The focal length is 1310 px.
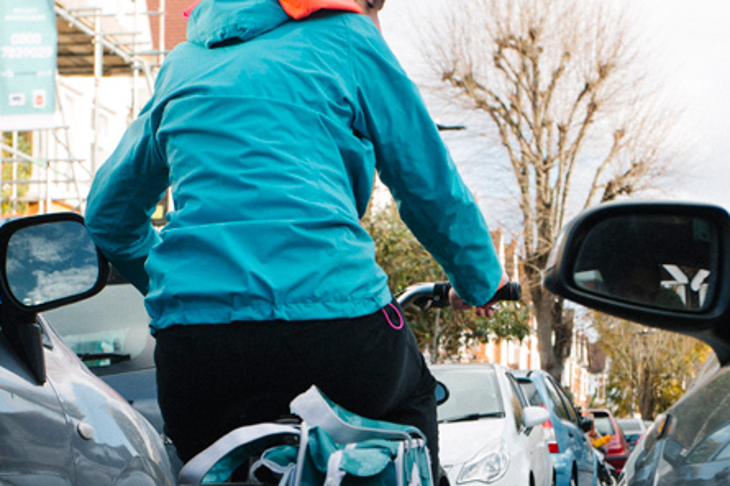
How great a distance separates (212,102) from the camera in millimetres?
2490

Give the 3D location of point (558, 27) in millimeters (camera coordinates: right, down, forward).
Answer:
(4957, -5523, 33721)

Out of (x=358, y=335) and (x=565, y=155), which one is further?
(x=565, y=155)

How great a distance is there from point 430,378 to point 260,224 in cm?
62

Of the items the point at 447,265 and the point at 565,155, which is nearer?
the point at 447,265

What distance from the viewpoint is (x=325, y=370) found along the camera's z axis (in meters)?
2.39

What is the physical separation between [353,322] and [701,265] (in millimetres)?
646

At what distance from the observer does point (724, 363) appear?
223 cm

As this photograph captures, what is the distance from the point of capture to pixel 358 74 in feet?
8.49

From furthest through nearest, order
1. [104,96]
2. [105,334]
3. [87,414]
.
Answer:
[104,96]
[105,334]
[87,414]

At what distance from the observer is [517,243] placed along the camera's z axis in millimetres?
35145

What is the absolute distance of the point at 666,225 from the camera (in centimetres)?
208

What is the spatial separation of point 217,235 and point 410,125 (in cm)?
50

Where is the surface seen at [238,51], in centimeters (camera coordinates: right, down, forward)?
(-25, -37, 257)

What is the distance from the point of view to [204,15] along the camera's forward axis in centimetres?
267

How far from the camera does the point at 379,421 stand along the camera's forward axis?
2.48 metres

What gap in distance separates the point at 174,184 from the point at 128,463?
107 cm

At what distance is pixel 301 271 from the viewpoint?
7.66 ft

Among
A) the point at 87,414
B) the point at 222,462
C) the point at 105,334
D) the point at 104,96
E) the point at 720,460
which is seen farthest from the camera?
the point at 104,96

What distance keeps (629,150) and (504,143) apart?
10.6ft

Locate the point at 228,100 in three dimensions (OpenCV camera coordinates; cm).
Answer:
(-26, -27, 248)

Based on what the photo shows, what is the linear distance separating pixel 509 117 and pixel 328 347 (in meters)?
32.4

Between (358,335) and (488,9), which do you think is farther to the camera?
(488,9)
